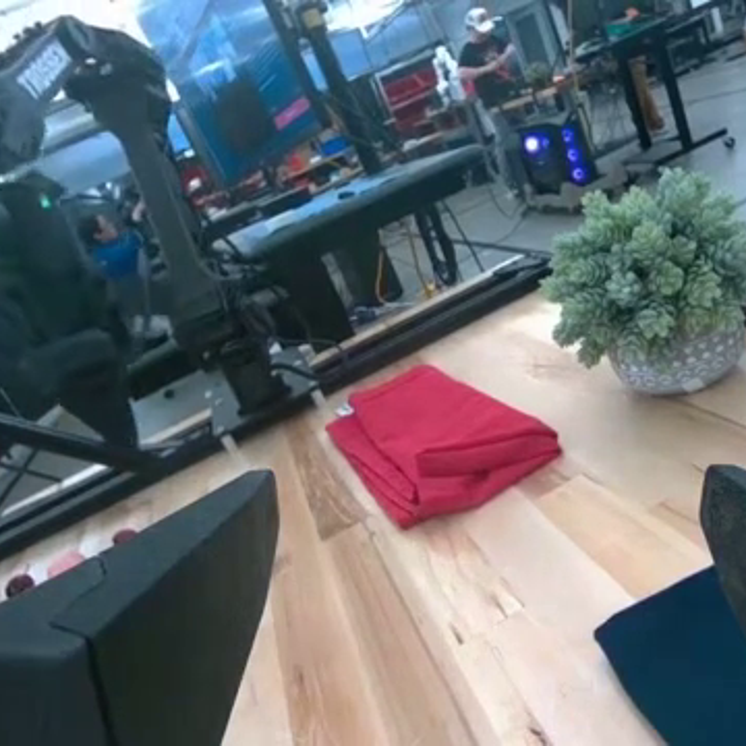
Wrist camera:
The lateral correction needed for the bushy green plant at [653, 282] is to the right.
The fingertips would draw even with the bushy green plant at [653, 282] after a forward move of 30 centimetres.
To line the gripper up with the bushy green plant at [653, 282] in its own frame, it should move 12 centimetres to the right and 3 centimetres down.
